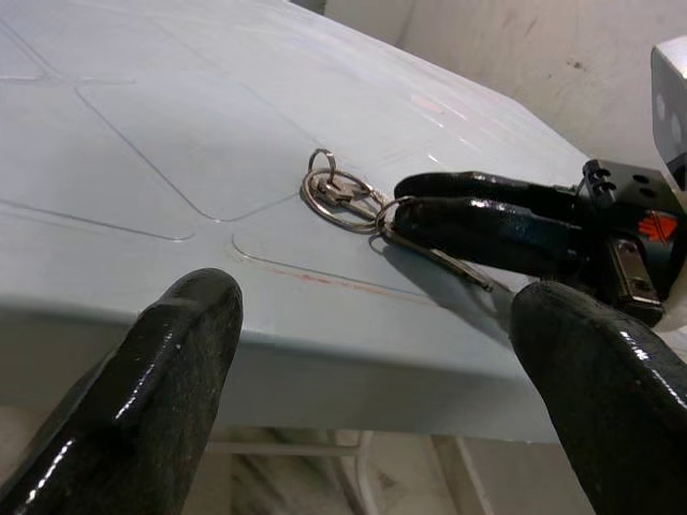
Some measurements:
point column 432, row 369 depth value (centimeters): 12.9
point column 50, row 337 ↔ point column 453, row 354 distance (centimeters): 10.9
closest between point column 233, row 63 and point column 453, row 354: point column 453, row 354
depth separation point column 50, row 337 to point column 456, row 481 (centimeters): 80.5
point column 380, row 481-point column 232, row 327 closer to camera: point column 232, row 327
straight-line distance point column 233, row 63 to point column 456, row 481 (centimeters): 90.6
